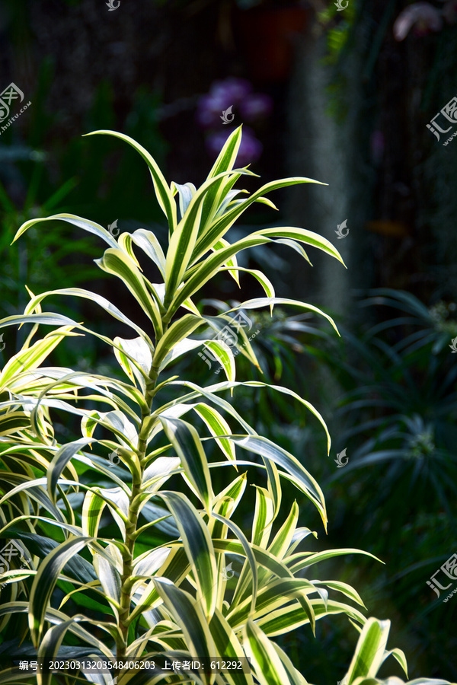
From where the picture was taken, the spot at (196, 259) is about 82.6 cm away.
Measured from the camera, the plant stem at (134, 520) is 84.0 cm away.
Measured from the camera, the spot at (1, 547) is 95.1 cm away.
